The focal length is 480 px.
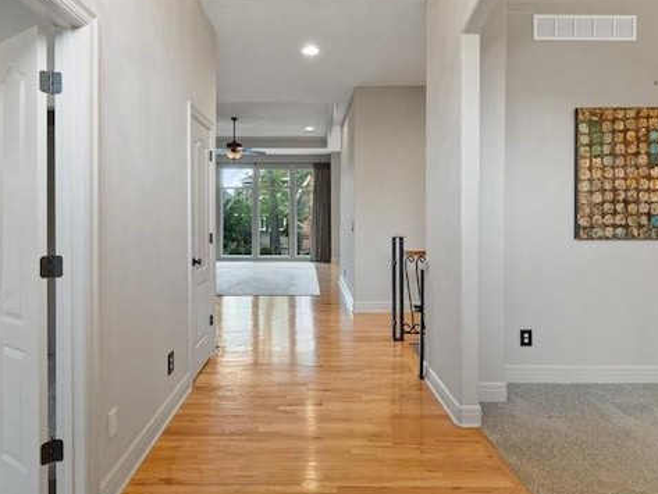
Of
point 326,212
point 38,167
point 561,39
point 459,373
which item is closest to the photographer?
point 38,167

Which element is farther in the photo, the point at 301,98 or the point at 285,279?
the point at 285,279

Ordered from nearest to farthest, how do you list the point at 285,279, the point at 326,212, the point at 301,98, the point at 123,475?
the point at 123,475
the point at 301,98
the point at 285,279
the point at 326,212

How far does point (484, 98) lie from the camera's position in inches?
133

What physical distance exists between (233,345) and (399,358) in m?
1.62

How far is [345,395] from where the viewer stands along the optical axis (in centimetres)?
351

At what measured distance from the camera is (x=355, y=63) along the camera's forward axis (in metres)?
5.19

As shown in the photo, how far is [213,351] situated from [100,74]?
297cm

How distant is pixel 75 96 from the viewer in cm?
186

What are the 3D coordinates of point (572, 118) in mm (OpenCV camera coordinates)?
(1885, -1000, 3745)

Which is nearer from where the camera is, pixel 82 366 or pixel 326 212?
pixel 82 366

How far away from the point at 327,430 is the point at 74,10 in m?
2.54

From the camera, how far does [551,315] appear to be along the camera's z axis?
3832 millimetres

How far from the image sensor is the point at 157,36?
2.72m

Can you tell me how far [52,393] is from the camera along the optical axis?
3.23m

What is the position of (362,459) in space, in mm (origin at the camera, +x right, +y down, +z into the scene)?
(172, 1120, 2631)

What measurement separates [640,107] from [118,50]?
3768 millimetres

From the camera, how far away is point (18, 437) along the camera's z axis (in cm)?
198

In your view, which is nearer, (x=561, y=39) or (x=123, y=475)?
(x=123, y=475)

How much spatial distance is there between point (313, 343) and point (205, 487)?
259 centimetres

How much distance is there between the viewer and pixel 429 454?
2.71 meters

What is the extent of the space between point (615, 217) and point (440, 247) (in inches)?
59.0

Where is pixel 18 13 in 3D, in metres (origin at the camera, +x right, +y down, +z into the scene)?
(-2.27, -1.71, 3.31)
